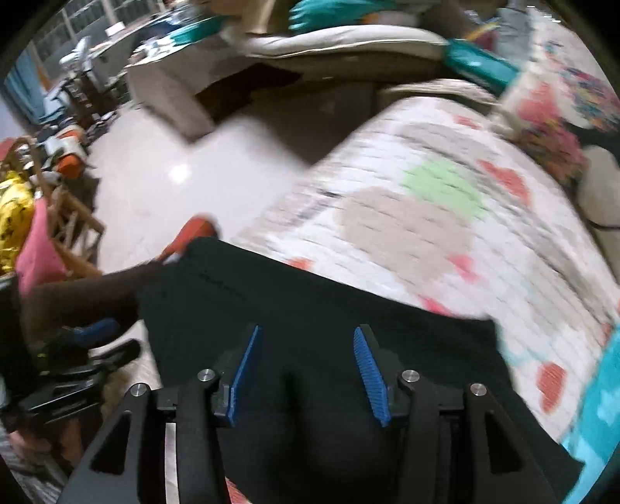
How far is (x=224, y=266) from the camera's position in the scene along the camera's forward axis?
0.207 meters

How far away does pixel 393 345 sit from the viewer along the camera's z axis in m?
0.158

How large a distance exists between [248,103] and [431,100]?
0.948 metres

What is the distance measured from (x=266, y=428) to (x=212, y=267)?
0.146 metres

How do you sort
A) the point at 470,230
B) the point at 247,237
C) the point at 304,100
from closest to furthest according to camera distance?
the point at 470,230, the point at 247,237, the point at 304,100

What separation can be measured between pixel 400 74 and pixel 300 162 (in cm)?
46.2

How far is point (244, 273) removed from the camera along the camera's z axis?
201 millimetres

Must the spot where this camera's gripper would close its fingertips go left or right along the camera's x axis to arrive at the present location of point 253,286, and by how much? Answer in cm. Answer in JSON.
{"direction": "left", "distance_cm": 4.5}

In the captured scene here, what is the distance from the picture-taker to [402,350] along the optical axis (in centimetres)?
15.6

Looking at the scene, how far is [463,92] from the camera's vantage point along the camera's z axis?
271mm

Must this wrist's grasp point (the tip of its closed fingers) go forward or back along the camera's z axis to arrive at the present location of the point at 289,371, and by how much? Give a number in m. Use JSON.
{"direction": "forward", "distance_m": 0.028}

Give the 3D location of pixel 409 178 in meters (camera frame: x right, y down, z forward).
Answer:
(0.110, -0.094, 0.228)

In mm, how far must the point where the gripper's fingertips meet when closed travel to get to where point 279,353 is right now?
49

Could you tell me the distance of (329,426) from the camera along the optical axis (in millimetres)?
136

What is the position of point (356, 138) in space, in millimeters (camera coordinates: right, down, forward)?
(68, -175, 290)

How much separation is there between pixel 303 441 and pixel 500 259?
241 mm

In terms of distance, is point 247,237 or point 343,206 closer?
point 343,206

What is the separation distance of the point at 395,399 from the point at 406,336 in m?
0.102

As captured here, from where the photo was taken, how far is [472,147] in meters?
0.235

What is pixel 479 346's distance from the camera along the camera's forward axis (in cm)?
14.4

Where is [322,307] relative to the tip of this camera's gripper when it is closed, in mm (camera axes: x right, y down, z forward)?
(11, -6, 50)

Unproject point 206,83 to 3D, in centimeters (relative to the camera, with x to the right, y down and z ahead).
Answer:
(-42.4, -77.3, 72.1)

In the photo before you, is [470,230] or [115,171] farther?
[115,171]

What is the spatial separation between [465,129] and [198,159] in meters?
0.906

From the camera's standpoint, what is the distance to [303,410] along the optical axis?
0.144 metres

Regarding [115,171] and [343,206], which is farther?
[115,171]

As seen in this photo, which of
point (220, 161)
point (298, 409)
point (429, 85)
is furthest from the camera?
point (220, 161)
